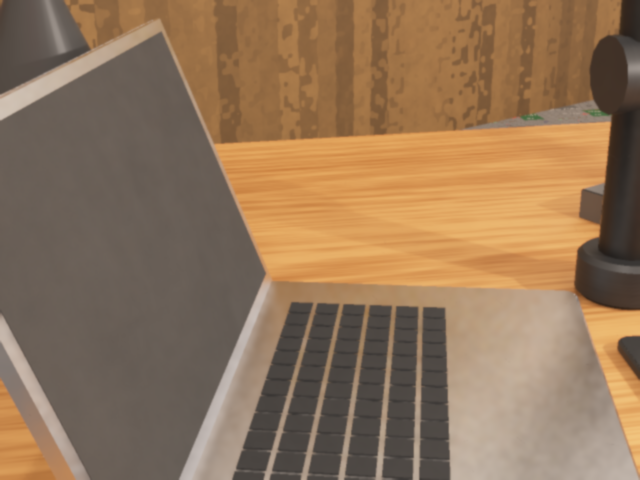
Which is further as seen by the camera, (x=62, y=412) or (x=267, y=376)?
(x=267, y=376)

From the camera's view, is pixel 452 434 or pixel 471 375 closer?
pixel 452 434

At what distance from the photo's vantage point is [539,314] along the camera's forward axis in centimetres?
65.3

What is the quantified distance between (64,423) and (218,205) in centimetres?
28.8

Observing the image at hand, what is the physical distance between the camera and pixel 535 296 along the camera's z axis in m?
0.68

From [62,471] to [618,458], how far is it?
286 mm

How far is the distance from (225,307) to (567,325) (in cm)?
23.4

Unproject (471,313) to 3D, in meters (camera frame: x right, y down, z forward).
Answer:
(0.107, 0.052, 0.656)

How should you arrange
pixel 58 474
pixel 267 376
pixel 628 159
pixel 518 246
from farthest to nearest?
pixel 518 246 → pixel 628 159 → pixel 267 376 → pixel 58 474

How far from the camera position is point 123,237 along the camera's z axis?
0.49m

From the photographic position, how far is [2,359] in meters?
0.36

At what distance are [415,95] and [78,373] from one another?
124.13 inches

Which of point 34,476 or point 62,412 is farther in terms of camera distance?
point 34,476

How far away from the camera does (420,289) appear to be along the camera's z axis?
69.6 cm

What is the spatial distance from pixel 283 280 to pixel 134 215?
0.25 m

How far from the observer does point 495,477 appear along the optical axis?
475 mm

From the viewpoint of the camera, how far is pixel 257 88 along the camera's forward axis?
3.03m

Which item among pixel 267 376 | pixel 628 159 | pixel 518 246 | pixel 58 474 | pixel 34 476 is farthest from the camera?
pixel 518 246

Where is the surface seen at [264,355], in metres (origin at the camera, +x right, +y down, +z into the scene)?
(-0.036, 0.075, 0.602)

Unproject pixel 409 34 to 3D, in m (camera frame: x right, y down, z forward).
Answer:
(0.324, -0.743, 3.362)

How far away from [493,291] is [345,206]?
0.26 metres

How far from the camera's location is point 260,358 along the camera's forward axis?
23.53 inches

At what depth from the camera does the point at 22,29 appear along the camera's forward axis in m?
0.55
